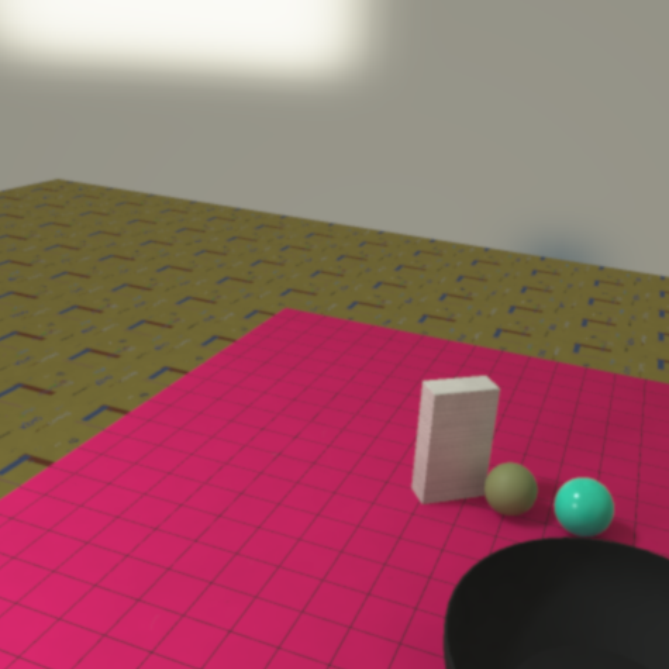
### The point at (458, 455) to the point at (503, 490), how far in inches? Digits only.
2

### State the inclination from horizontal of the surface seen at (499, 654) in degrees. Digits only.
32

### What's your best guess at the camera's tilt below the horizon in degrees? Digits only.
22

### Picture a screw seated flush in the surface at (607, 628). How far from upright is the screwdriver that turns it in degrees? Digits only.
32

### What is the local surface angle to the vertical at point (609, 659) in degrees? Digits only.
90

